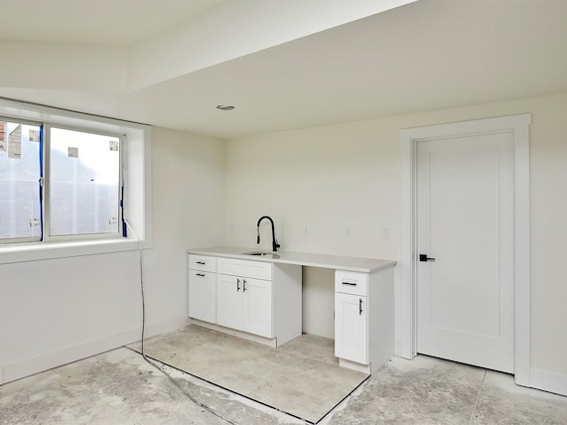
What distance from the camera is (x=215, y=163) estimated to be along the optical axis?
4.55 meters

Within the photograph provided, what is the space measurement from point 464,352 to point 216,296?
2.37m

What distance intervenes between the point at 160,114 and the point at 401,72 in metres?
2.13

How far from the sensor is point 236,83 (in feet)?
8.21

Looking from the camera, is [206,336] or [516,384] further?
[206,336]

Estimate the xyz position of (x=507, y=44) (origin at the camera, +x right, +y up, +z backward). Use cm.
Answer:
(114, 85, -189)

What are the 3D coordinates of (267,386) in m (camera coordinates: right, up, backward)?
(-0.12, -1.30, -2.77)

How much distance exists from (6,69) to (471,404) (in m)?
3.92

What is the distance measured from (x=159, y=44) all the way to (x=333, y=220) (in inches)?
87.4

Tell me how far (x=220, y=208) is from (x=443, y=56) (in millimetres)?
3188

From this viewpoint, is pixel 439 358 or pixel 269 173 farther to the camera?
pixel 269 173

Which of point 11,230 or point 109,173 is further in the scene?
point 109,173

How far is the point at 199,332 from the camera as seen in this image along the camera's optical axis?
3.95 m

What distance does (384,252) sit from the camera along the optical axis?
3431mm

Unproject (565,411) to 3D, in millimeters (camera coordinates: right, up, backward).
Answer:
(1849, -1306, -2450)

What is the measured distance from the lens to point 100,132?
3688 millimetres

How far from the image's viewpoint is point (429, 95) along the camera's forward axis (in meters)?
2.75

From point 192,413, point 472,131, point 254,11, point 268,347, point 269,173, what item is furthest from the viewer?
point 269,173

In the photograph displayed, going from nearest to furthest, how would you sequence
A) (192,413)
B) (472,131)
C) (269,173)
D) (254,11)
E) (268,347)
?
(254,11)
(192,413)
(472,131)
(268,347)
(269,173)

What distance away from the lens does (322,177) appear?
3.85 metres

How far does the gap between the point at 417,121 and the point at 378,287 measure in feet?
4.86

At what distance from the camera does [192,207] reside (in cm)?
426

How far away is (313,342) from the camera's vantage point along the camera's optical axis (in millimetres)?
3685
